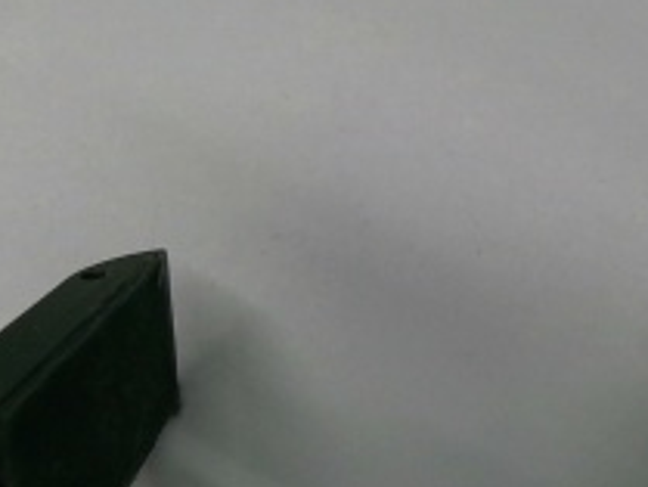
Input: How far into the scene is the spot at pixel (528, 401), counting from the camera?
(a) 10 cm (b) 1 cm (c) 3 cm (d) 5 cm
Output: a
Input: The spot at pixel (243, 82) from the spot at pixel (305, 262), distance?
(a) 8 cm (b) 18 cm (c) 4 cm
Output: c
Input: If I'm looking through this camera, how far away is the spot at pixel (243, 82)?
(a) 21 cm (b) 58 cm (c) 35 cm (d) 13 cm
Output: d
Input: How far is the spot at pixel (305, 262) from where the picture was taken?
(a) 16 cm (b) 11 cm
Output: b
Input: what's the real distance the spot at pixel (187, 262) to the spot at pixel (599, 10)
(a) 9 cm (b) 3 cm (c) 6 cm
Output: a
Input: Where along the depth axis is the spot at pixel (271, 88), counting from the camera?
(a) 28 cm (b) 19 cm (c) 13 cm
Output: c
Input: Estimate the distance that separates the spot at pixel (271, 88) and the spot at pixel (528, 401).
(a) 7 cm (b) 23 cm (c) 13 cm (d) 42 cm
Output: a
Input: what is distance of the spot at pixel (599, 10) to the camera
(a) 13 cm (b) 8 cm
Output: a
